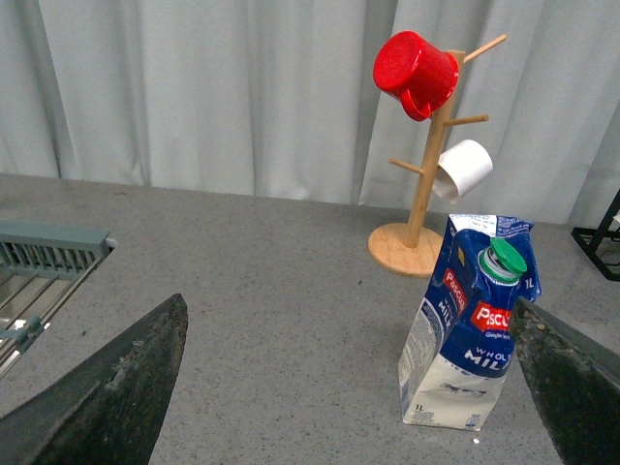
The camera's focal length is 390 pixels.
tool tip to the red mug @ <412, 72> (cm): 37
